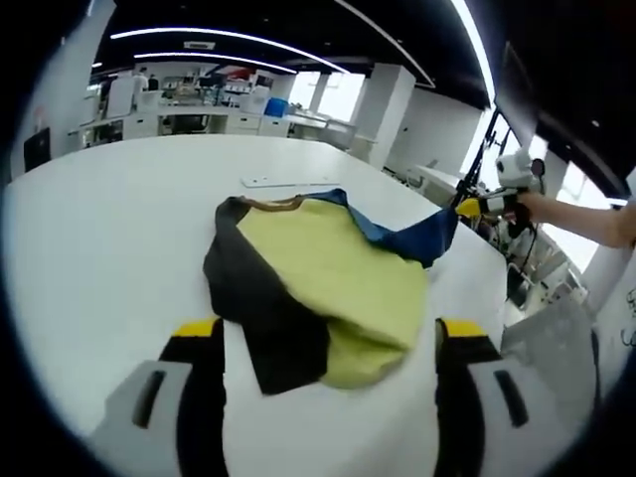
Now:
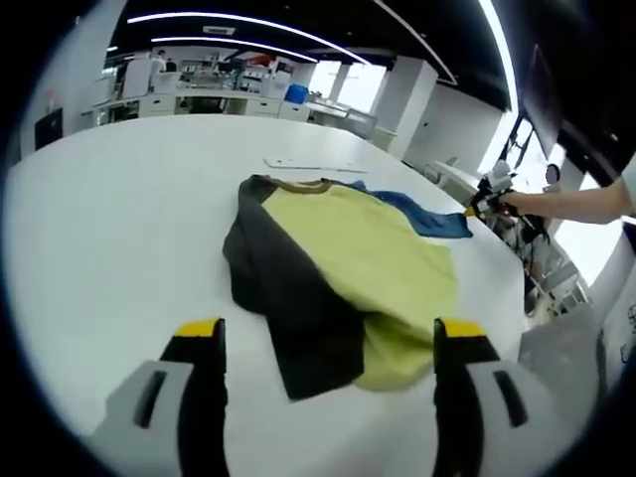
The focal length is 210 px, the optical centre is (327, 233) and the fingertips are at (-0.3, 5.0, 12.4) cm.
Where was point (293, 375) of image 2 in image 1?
[265, 373]
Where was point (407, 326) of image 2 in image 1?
[364, 328]
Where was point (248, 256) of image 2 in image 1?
[225, 273]
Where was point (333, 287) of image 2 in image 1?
[296, 296]
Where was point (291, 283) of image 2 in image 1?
[260, 295]
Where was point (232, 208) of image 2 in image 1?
[210, 229]
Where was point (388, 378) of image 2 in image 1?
[351, 376]
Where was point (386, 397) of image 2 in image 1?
[352, 394]
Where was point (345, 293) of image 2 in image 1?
[307, 301]
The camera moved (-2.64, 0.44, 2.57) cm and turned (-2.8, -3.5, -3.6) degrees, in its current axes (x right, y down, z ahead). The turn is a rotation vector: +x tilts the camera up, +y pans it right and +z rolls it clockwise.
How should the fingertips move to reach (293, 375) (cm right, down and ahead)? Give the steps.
Match in image 1: (265, 373)
Lens distortion: too large to triangulate
Depth ~ 13.1 cm
Right of the camera ~ -2.5 cm
Down from the camera ~ 10.7 cm
From the fingertips = (right, down, depth) - fingertips = (-2.5, 10.7, 13.1) - (-0.3, 5.0, 12.4) = (-2.2, 5.7, 0.7) cm
Is that point where the fingertips would close? no
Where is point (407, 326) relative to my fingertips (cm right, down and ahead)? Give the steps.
Match in image 1: (364, 328)
Lens distortion: too large to triangulate
Depth ~ 14.6 cm
Right of the camera ~ 6.4 cm
Down from the camera ~ 7.3 cm
From the fingertips = (right, down, depth) - fingertips = (6.4, 7.3, 14.6) - (-0.3, 5.0, 12.4) = (6.7, 2.3, 2.2) cm
Is that point where the fingertips would close? no
